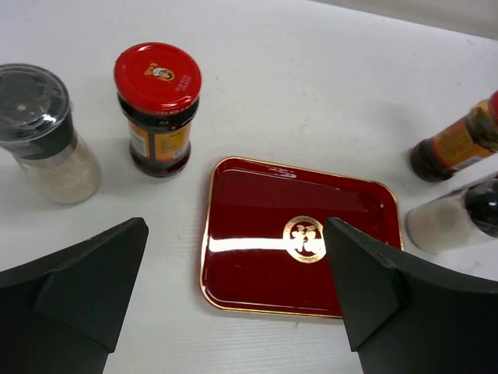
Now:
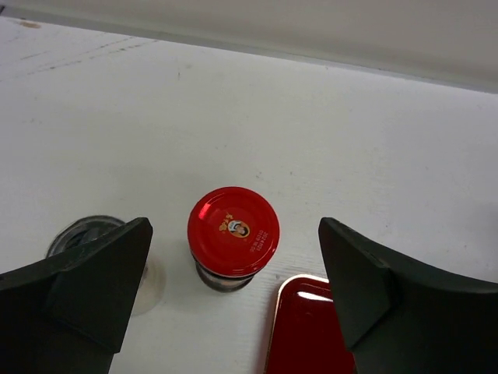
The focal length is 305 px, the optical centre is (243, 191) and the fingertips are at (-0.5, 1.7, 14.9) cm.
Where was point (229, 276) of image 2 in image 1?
[156, 112]
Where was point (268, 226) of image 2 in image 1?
[191, 73]
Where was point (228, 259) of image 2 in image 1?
[154, 96]
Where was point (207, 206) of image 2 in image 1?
[132, 56]
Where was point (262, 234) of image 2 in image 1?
[186, 78]
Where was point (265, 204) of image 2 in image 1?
[188, 57]
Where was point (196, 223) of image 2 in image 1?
[122, 68]
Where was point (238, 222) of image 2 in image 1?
[162, 69]
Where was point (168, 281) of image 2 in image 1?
[104, 173]
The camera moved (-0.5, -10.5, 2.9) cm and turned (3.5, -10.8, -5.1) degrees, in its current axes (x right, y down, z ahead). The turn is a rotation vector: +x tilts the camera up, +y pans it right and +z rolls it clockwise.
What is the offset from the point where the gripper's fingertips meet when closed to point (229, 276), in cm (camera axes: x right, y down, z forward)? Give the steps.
Match in image 1: (156, 112)
Lens distortion: small
Corrected for the turn = (156, 112) rotated by (-3.5, 10.8, 5.1) degrees = (223, 129)
Disparity in y = 129 - 276 = -147 px
Pixels from centre = 129 - 191 = -62 px
Depth = (focal length · move down - pixels from centre · move ahead) / disparity = (305 · (-10.5) - (-62) · 2.9) / (-147) = (-3202.5 - (-179.8)) / (-147) = -3022.7 / (-147) = 20.6 cm
Right of the camera = (x - centre x) · depth / focal length = (229 - 243) · 20.6 / 305 = -0.9 cm
Down from the camera = (y - centre y) · depth / focal length = (276 - 191) · 20.6 / 305 = 5.7 cm
Offset = (right, down, depth) - fingertips = (-0.9, 5.7, 20.6) - (-0.5, 1.7, 14.9) = (-0.4, 4.0, 5.7) cm
Between the fingers? no
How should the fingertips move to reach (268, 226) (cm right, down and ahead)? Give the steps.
Match in image 1: (191, 73)
Lens distortion: small
Corrected for the turn = (191, 73) rotated by (-3.5, 10.8, 5.1) degrees = (259, 94)
Disparity in y = 94 - 226 = -132 px
Pixels from centre = 94 - 191 = -97 px
Depth = (focal length · move down - pixels from centre · move ahead) / disparity = (305 · (-10.5) - (-97) · 2.9) / (-132) = (-3202.5 - (-281.3)) / (-132) = -2921.2 / (-132) = 22.1 cm
Right of the camera = (x - centre x) · depth / focal length = (268 - 243) · 22.1 / 305 = 1.8 cm
Down from the camera = (y - centre y) · depth / focal length = (226 - 191) · 22.1 / 305 = 2.5 cm
Offset = (right, down, depth) - fingertips = (1.8, 2.5, 22.1) - (-0.5, 1.7, 14.9) = (2.3, 0.8, 7.2) cm
Between the fingers? no
